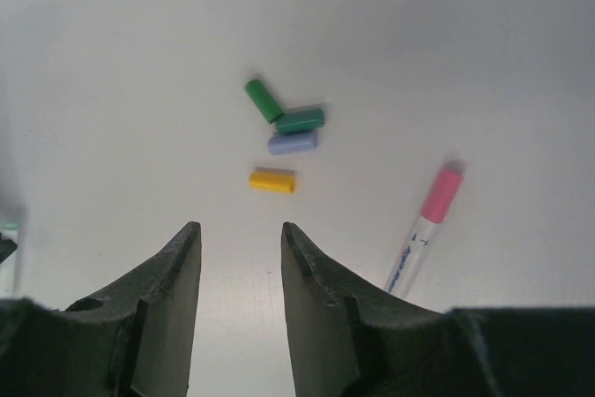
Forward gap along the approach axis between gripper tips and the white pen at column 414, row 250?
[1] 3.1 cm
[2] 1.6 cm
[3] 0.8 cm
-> 1
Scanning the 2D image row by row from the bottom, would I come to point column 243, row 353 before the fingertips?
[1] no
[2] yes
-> 2
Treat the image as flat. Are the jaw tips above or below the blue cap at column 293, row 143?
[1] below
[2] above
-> 1
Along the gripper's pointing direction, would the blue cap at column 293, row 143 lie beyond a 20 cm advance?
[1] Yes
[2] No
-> 2
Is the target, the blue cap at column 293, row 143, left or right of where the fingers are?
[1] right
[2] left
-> 1
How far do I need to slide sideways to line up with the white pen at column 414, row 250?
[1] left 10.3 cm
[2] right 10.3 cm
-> 2
